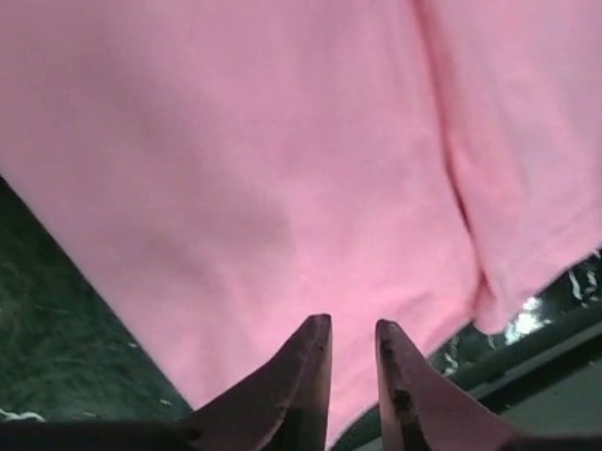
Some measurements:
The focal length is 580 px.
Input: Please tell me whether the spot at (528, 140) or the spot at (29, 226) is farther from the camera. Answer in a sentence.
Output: The spot at (528, 140), it's more distant.
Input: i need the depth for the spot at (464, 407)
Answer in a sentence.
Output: The depth is 0.086 m.
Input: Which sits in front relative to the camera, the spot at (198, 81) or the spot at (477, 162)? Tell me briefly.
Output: The spot at (198, 81), I think.
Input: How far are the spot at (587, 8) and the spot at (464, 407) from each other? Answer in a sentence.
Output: I'd say 0.174 m.
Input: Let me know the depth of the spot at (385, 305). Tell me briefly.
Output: Maybe 0.214 m.
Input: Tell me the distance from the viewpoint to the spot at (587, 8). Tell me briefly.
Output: Estimated at 0.201 m.
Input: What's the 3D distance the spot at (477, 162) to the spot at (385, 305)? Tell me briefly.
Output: 0.062 m or so.
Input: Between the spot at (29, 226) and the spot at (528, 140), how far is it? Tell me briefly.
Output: Roughly 0.167 m in a straight line.
